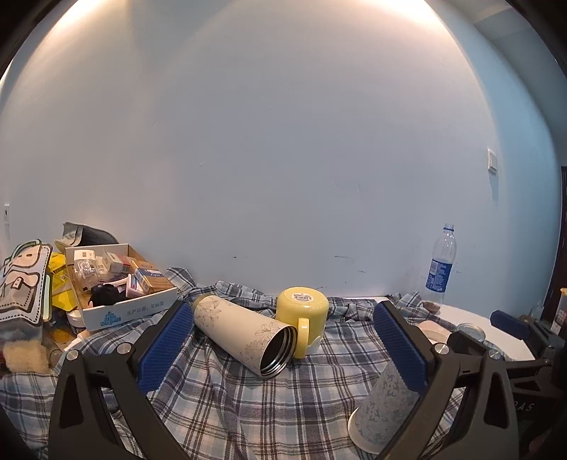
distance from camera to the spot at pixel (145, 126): 40.3 cm
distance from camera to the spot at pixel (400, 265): 56.2 cm
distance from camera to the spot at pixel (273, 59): 41.1 cm
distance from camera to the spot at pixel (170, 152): 42.8 cm
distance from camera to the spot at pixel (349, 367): 28.4 cm
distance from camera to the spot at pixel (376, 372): 26.8 cm
